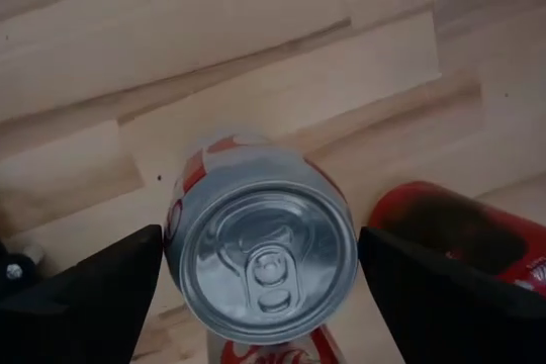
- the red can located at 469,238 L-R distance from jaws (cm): right by 10.7
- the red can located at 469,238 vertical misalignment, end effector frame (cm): down by 2.4
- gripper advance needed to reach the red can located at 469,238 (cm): 4.6
